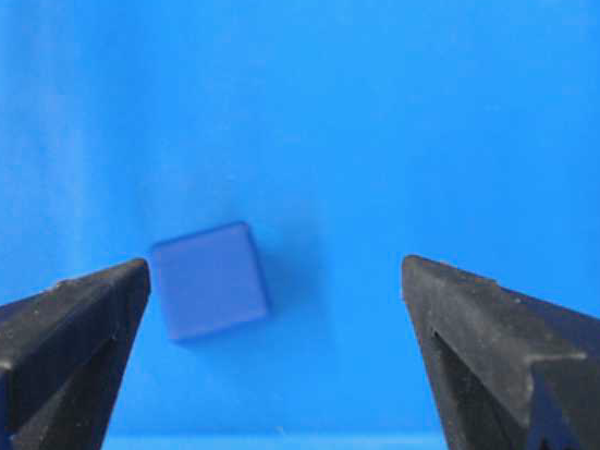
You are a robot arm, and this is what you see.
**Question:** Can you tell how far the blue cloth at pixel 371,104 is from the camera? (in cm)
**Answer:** 34.0

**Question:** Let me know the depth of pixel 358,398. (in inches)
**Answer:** 12.5

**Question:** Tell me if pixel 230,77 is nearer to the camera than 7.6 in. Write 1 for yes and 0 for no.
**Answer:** 0

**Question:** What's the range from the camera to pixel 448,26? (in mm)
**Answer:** 348

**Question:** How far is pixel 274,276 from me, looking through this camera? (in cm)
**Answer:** 32.4

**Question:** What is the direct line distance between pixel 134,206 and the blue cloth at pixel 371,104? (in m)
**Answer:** 0.122

